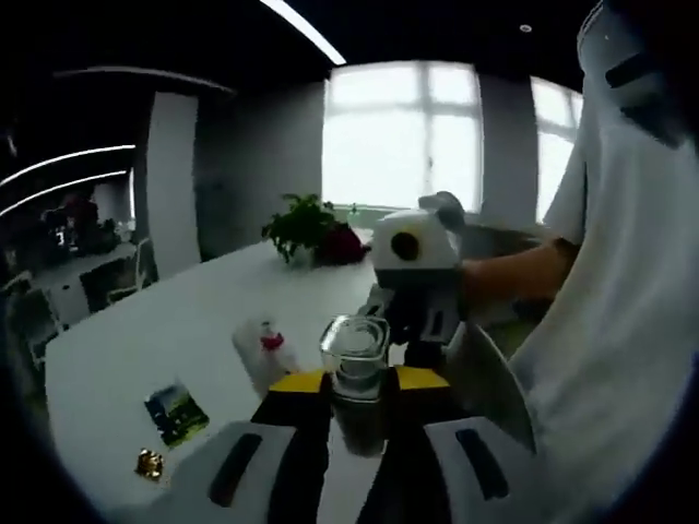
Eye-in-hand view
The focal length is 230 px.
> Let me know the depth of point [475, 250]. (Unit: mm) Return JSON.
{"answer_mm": 1536}
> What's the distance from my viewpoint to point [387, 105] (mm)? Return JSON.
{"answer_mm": 2113}
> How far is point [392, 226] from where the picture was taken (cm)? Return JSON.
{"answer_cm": 18.4}
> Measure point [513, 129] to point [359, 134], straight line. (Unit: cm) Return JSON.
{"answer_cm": 173.6}
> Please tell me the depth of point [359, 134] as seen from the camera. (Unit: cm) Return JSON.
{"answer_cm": 230.8}
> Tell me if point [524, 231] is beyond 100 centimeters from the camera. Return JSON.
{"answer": true}
